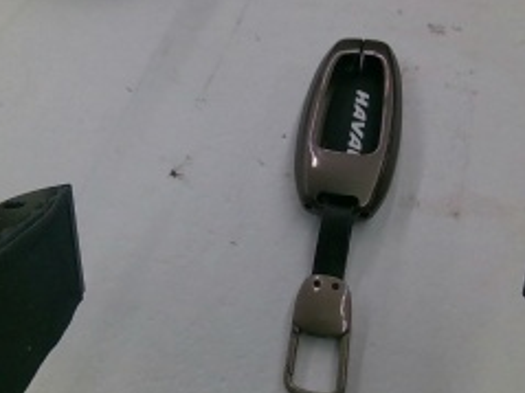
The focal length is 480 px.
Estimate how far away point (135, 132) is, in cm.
23.2
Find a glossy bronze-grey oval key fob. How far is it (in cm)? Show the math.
Location: (350, 121)
Edge pixels: (302, 122), (398, 131)
Size in pixels = sqrt((398 - 302)^2 + (131 - 122)^2) = 96 px
Actual size ≈ 3.9 cm
Distance from the camera = focal length * actual size / size in pixels = 480 * 3.9 / 96 = 19.5 cm
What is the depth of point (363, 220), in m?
0.20
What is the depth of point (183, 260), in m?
0.20
